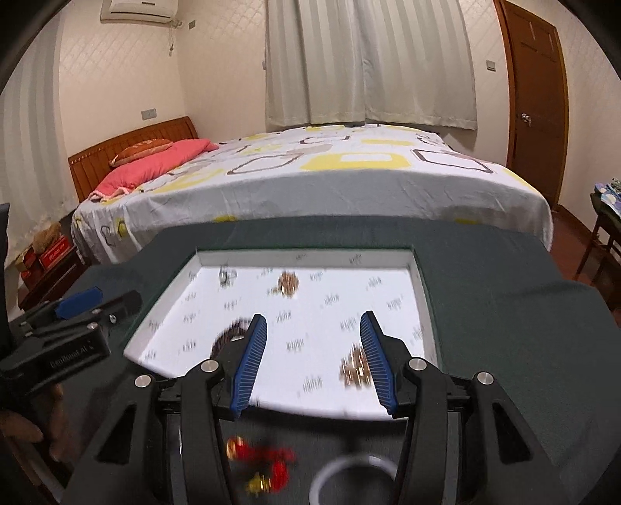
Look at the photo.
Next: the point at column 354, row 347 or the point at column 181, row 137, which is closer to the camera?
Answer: point at column 354, row 347
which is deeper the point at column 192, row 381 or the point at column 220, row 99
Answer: point at column 220, row 99
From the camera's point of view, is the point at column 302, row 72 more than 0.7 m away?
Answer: yes
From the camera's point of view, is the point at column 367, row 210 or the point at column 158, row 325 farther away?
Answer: point at column 367, row 210
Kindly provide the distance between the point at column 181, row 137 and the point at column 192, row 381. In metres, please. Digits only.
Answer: 2.319
